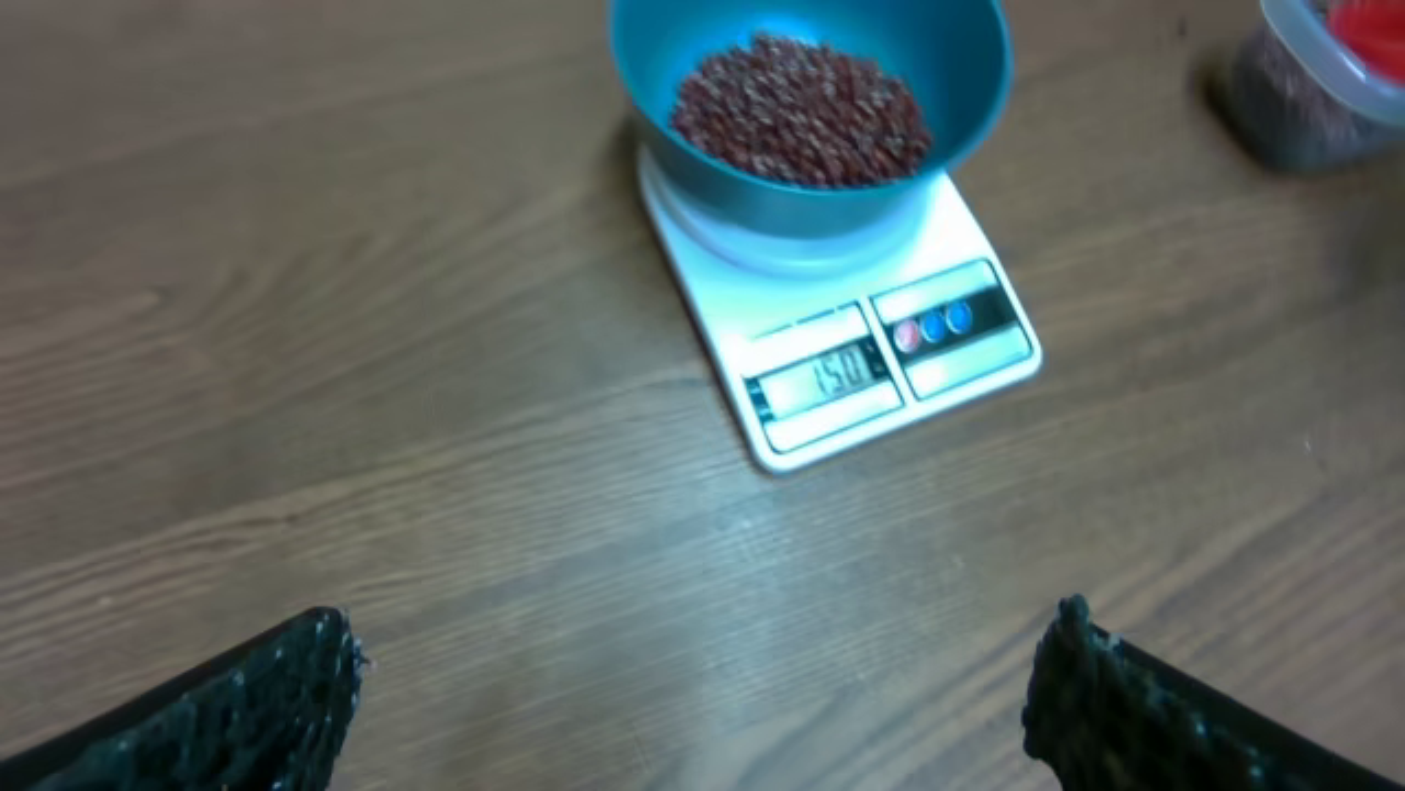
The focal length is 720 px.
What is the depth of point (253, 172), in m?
0.373
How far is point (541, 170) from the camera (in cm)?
38.4
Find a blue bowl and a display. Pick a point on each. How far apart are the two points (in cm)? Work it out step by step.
Blue bowl: pixel (934, 40), depth ≈ 34.0 cm
Display: pixel (830, 374), depth ≈ 33.4 cm
Difference across the image ≈ 16.8 cm
Depth difference = 34.0 − 33.4 = 0.6 cm
Straight-line distance = √(difference across the image² + depth difference²) = √(16.8² + 0.6²) = 16.8 cm
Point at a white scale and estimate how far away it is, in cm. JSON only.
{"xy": [866, 341], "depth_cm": 33.8}
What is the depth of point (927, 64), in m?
0.345
